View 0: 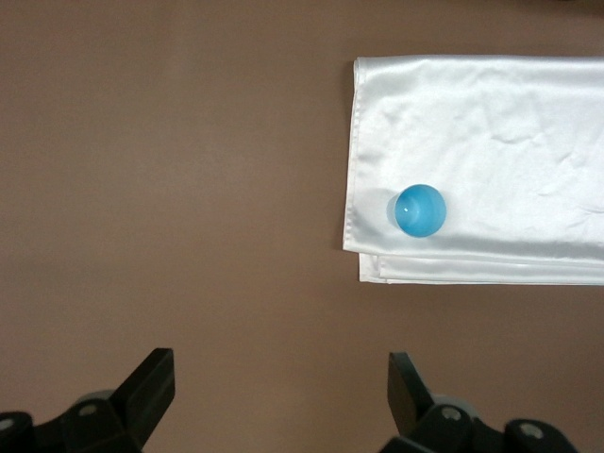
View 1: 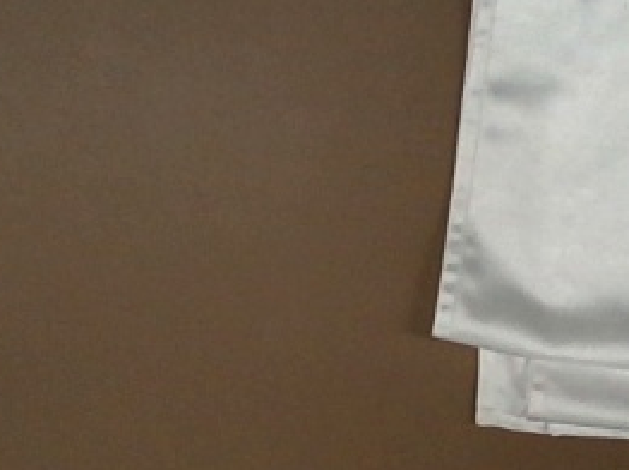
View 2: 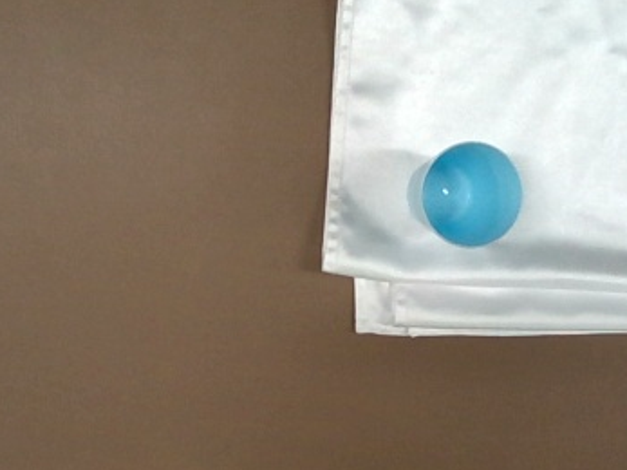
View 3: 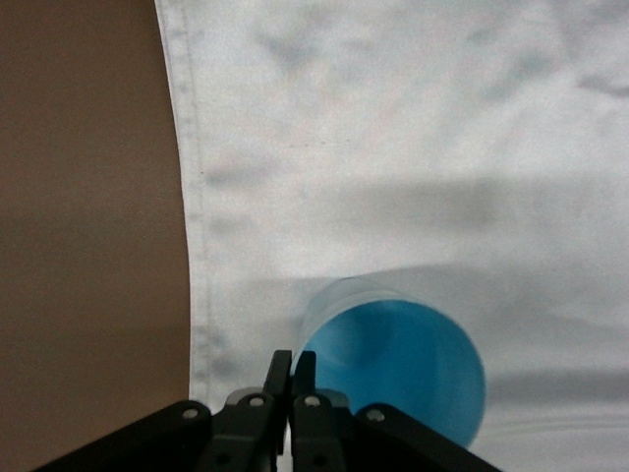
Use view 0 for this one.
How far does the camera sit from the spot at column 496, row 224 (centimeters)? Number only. 58.8
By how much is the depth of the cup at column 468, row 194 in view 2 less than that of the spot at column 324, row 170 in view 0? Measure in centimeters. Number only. 8.3
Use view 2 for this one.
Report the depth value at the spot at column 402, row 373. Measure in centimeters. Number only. 59.7
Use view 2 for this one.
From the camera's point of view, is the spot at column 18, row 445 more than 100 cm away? No.
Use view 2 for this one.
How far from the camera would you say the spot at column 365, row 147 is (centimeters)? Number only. 57.8
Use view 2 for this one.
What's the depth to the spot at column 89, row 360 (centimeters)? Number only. 58.5
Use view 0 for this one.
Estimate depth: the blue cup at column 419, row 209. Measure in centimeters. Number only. 52.9
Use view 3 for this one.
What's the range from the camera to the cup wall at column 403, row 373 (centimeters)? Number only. 19.7
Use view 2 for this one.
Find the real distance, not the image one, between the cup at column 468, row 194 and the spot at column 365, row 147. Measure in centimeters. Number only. 10.4
